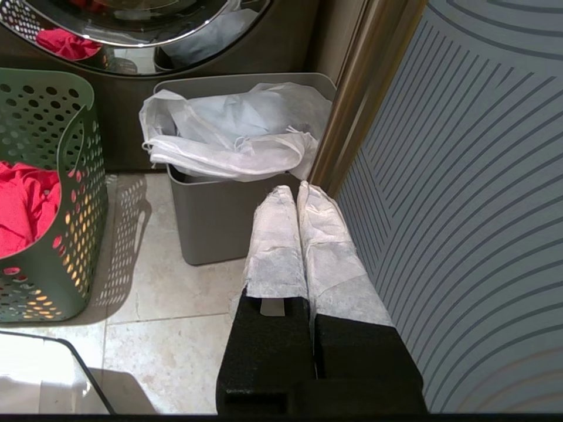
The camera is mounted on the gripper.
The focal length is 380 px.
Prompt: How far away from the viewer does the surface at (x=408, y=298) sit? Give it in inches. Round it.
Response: 15 inches.

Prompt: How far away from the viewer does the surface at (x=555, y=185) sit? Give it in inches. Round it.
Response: 9 inches.

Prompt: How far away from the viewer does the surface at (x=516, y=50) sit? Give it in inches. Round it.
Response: 10 inches.

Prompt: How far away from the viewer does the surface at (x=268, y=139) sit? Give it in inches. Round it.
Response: 22 inches.

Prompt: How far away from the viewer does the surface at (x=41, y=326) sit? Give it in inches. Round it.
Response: 27 inches.

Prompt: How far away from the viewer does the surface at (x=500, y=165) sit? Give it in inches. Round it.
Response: 11 inches.

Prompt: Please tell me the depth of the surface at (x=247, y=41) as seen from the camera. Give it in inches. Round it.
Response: 27 inches.

